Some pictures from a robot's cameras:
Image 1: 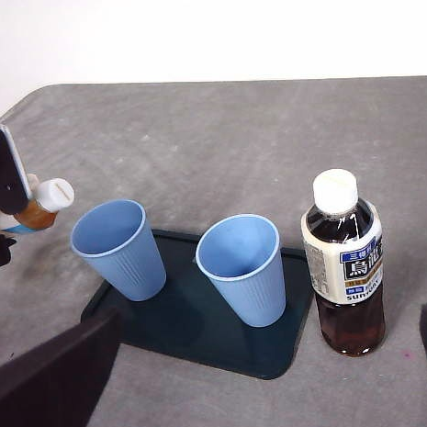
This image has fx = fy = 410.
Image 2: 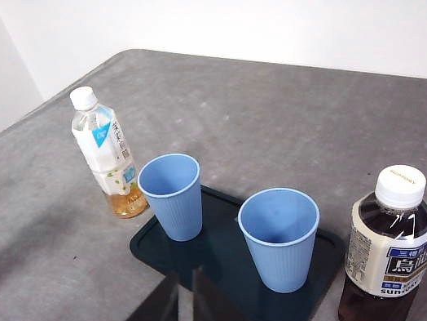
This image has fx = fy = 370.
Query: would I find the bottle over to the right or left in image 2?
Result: left
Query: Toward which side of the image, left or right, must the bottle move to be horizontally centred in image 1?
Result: left
